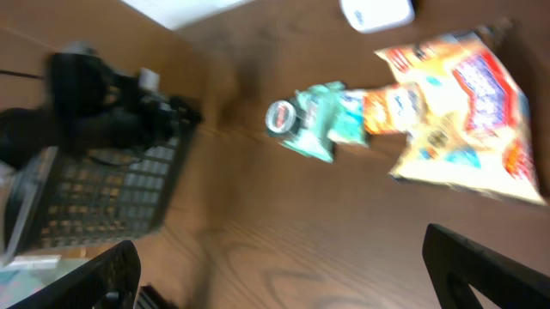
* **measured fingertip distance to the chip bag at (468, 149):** 25 cm.
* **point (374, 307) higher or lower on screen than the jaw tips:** Lower.
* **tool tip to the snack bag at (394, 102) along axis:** 25 cm.
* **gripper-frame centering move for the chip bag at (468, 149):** Right 18 cm; down 3 cm.
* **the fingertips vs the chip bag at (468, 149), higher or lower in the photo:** Lower.
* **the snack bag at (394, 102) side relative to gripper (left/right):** Right.
